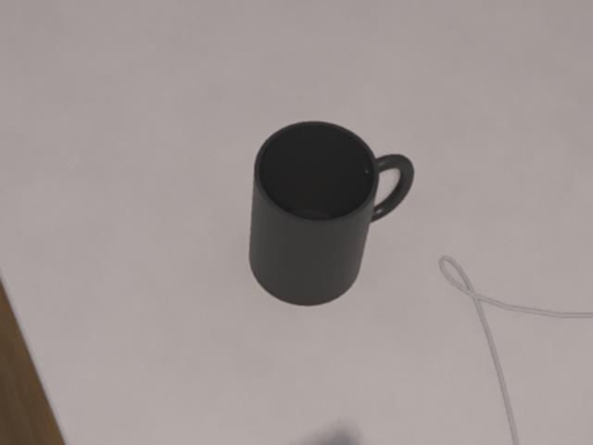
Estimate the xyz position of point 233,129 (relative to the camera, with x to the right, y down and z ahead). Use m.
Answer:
(-0.047, -0.070, 0.882)

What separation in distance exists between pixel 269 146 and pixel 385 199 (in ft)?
0.348

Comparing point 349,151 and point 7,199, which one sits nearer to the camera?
point 349,151

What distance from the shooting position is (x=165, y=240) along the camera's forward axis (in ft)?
2.712

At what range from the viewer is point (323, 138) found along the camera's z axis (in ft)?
2.526

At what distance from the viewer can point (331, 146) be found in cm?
77.5

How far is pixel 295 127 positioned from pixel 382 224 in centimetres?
12.5

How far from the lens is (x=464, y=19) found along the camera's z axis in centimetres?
95.5

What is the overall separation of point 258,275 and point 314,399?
0.307 ft

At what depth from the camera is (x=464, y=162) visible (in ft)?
2.885

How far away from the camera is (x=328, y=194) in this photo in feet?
2.693

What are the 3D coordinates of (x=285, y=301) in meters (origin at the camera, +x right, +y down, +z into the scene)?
(-0.007, 0.054, 0.806)

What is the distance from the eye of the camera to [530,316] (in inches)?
32.02

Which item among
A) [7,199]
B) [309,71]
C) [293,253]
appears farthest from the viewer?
[309,71]

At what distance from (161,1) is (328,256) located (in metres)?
0.305

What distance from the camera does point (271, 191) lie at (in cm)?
80.5

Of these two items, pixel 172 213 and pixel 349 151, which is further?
pixel 172 213

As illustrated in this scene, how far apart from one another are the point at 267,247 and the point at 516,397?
7.59 inches

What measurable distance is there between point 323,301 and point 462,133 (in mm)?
184

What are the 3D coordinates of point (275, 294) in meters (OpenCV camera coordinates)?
(-0.014, 0.049, 0.804)

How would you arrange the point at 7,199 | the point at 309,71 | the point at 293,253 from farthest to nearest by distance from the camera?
the point at 309,71
the point at 7,199
the point at 293,253

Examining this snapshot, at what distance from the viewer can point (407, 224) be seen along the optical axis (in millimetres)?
847
